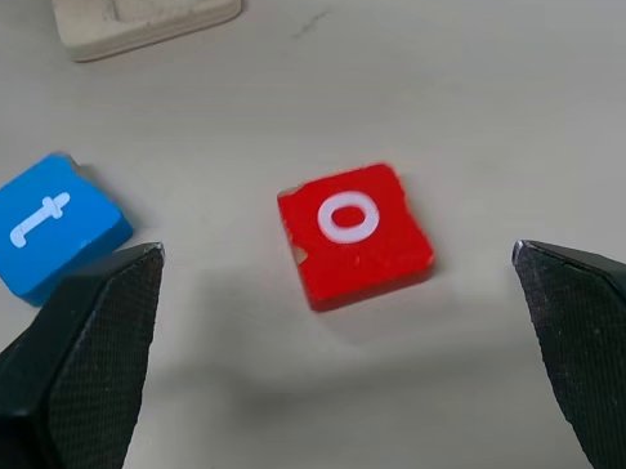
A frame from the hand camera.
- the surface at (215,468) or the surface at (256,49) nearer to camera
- the surface at (215,468)
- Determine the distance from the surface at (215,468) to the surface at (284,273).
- 4.5 cm
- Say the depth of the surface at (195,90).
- 15.4 cm
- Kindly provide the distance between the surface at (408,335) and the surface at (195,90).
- 9.6 cm
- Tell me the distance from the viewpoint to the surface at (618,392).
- 7.3 cm
